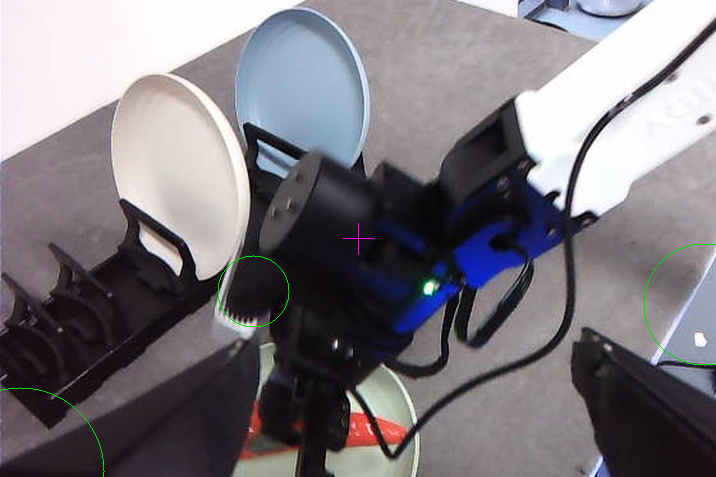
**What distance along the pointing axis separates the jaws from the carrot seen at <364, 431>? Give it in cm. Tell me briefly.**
About 26.1 cm, forward only.

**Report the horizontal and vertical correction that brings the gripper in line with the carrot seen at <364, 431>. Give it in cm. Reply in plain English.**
4.3 cm left and 23.7 cm down in the gripper's own frame.

